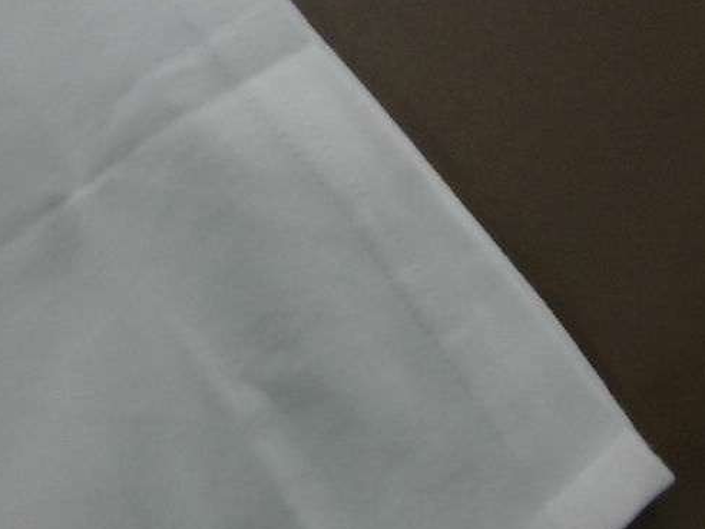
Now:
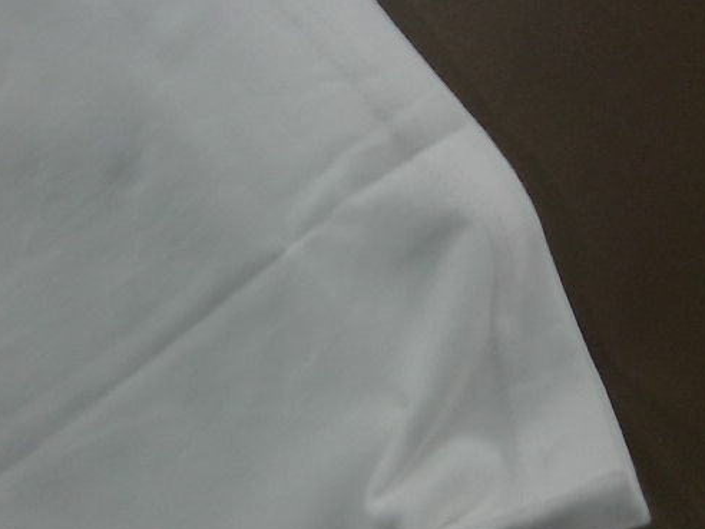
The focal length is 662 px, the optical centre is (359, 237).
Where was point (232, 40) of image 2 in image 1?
out of view
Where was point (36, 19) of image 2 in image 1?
out of view
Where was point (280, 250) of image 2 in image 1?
[63, 194]
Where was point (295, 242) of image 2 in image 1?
[84, 186]
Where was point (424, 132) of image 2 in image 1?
[251, 53]
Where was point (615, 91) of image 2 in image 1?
[486, 13]
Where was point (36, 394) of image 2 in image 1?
out of view
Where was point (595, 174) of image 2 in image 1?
[459, 112]
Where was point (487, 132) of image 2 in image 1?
[332, 58]
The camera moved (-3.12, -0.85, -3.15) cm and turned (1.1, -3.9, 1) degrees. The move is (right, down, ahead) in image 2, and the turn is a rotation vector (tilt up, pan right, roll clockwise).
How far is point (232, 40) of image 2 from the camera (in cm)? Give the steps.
Match in image 1: out of view, so can't triangulate
Depth ≈ 17.9 cm
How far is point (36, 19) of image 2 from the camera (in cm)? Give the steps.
Match in image 1: out of view, so can't triangulate
Depth ≈ 18.2 cm
